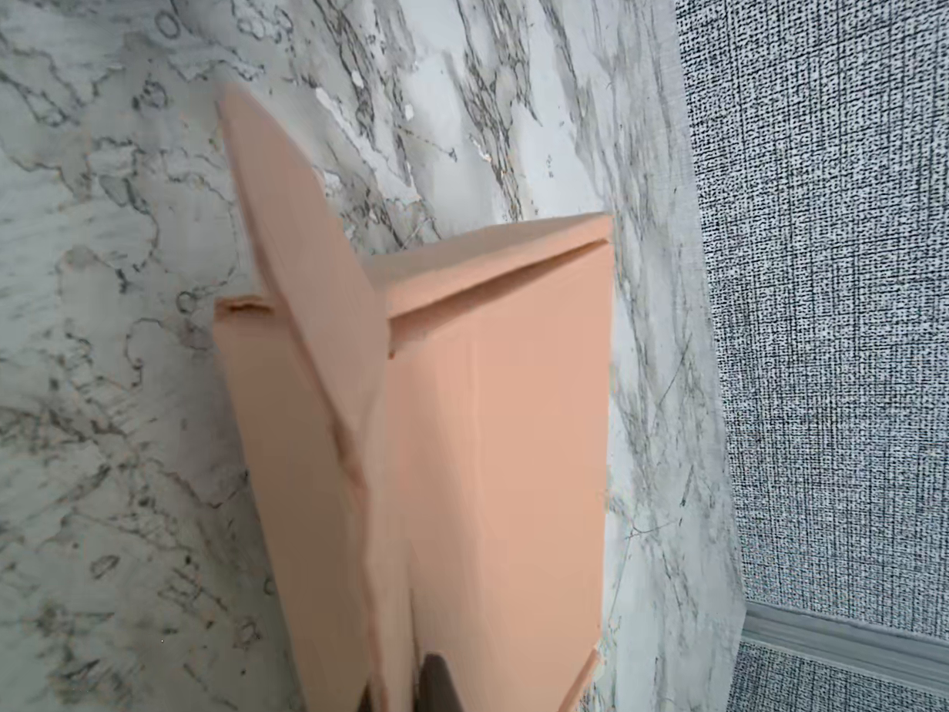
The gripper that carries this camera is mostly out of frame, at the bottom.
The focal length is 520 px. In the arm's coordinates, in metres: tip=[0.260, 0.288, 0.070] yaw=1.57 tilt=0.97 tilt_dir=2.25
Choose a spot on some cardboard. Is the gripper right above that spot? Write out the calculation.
Cardboard: at (417, 375)
Spot straight below the gripper: (241, 614)
Gap right in the image ≈ -0.007 m, ignoring height (the point only appears right of the landing spot because of the viewpoint)
Gap up in the image ≈ 0.053 m
Image right, in the arm's axes = (cos(yaw), sin(yaw)) = (cos(1.57), sin(1.57)) = (0.001, 1.000)
Image up, in the arm's axes = (-sin(yaw), cos(yaw)) = (-1.000, 0.001)
Move = gap right × image right + gap up × image up = -0.007 × (0.001, 1.000) + 0.053 × (-1.000, 0.001) = (-0.053, -0.007) m
Target = tip + move = (0.260, 0.288) + (-0.053, -0.007) = (0.207, 0.281) m
Length of the move = √((-0.053)² + (-0.007)²) = 0.053 m
Lined up (within 0.02 m)? 0.053 ≥ 0.02, so no
